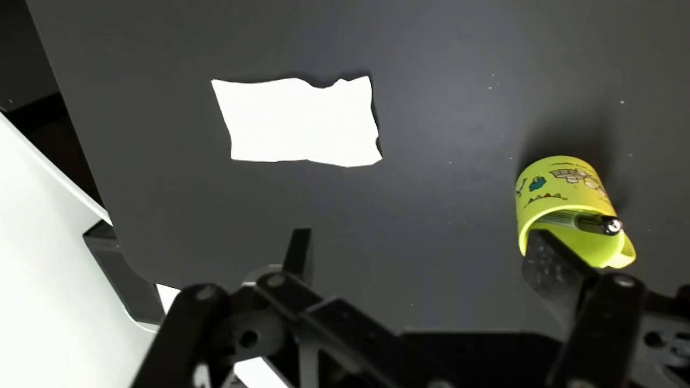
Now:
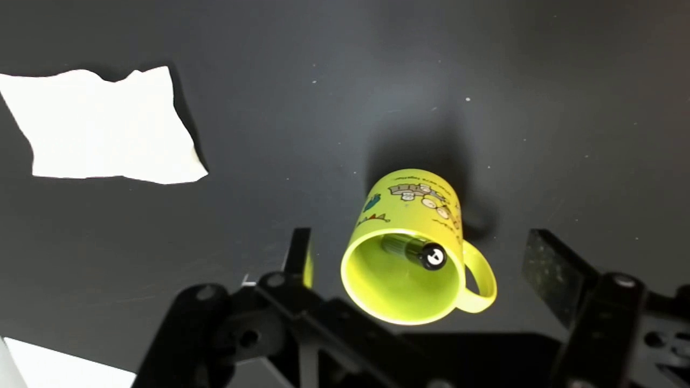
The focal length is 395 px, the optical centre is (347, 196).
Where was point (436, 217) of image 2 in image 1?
[600, 196]
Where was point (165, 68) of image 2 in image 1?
[366, 77]
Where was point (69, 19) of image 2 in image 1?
[290, 40]
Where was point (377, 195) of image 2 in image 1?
[540, 177]
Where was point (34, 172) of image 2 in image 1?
[233, 156]
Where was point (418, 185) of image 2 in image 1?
[575, 170]
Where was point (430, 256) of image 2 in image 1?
[610, 225]
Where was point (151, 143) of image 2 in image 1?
[339, 135]
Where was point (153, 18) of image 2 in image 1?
[362, 39]
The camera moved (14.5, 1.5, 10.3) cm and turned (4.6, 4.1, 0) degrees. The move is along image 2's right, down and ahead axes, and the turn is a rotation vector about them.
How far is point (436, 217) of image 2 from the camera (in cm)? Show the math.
In image 1: (600, 196)
Lens distortion: small
Without the rotation = (600, 196) rotated by (-4.6, -4.1, 0) degrees = (563, 227)
Disparity in x = 563 - 436 = 127 px
Pixels from centre = 563 - 347 = 216 px
Depth = (focal length · move right - pixels from centre · move ahead) / disparity = (395 · 14.5 - 216 · 10.3) / 127 = (5727.5 - 2224.8) / 127 = 3502.7 / 127 = 27.6 cm
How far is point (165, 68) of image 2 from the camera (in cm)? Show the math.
In image 1: (366, 77)
Lens distortion: small
Without the rotation = (366, 77) rotated by (-4.6, -4.1, 0) degrees = (338, 111)
Disparity in x = 338 - 165 = 173 px
Pixels from centre = 338 - 347 = -9 px
Depth = (focal length · move right - pixels from centre · move ahead) / disparity = (395 · 14.5 - (-9) · 10.3) / 173 = (5727.5 - (-92.7)) / 173 = 5820.2 / 173 = 33.6 cm
